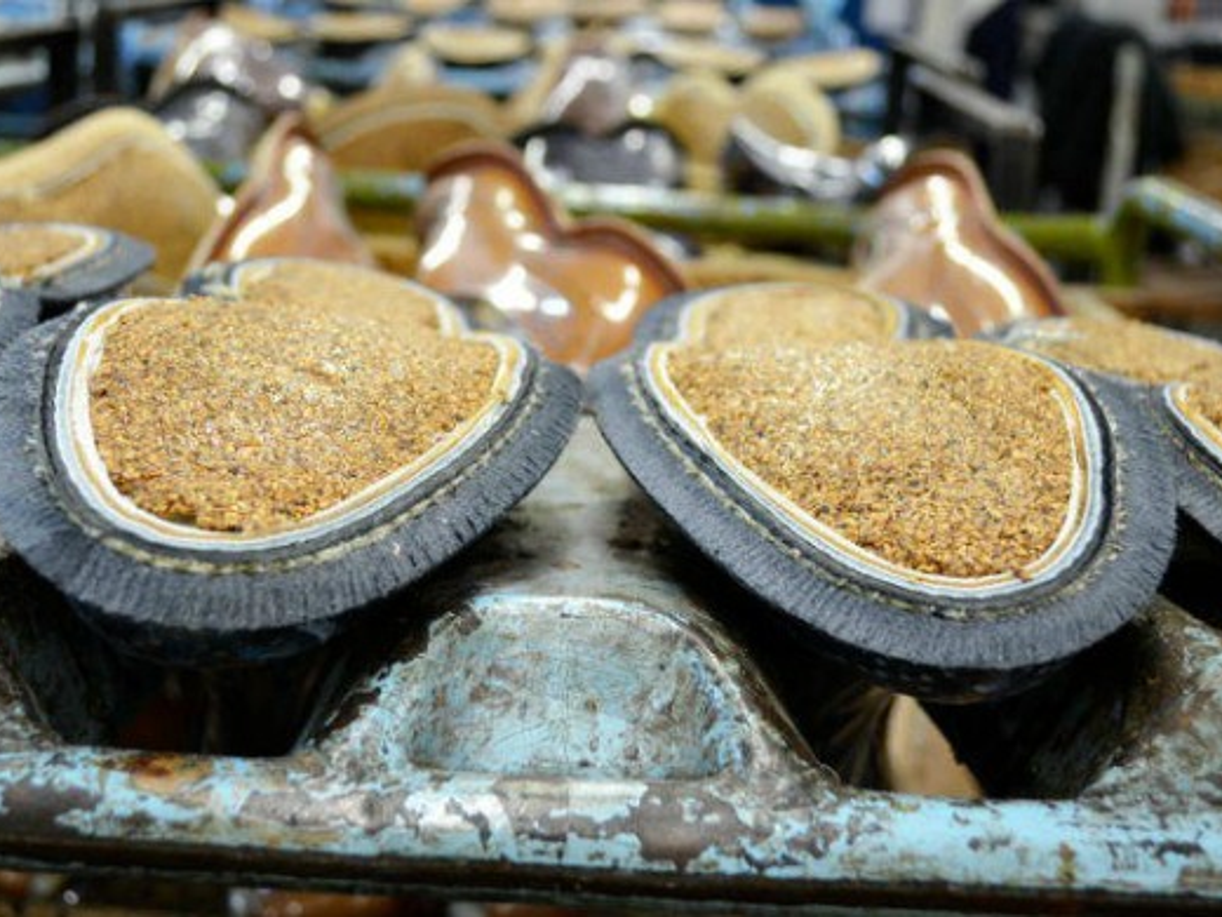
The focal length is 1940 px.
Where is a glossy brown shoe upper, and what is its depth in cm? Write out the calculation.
Position in the image: (534, 257)
Endpoints: (426, 191), (640, 318)
Size in the image = √((640 − 426)² + (318 − 191)²) = 249 px
Physical size ≈ 7.1 cm
Distance from the camera = focal length × physical size / size in the image = 1940 × 7.1 / 249 = 55.3 cm
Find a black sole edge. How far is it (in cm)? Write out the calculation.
Position in the image: (247, 581)
Endpoints: (8, 534), (548, 469)
Size in the image = √((548 − 8)² + (534 − 469)²) = 544 px
Physical size ≈ 10.3 cm
Distance from the camera = focal length × physical size / size in the image = 1940 × 10.3 / 544 = 36.7 cm
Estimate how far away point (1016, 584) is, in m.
0.37
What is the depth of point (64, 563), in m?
0.36
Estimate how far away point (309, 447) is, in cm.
38.3
